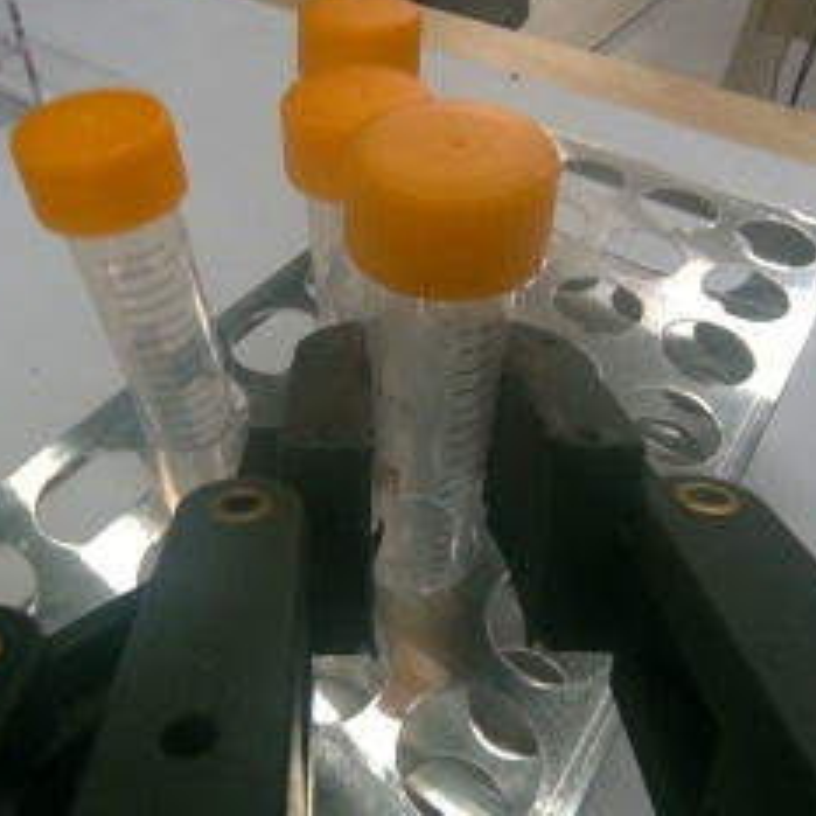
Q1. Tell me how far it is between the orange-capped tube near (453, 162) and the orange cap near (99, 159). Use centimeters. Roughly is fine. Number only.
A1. 5

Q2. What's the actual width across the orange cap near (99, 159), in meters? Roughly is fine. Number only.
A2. 0.02

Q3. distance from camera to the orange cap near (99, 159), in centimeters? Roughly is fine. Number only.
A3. 9

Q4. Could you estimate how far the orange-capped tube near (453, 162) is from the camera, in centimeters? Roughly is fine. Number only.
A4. 6

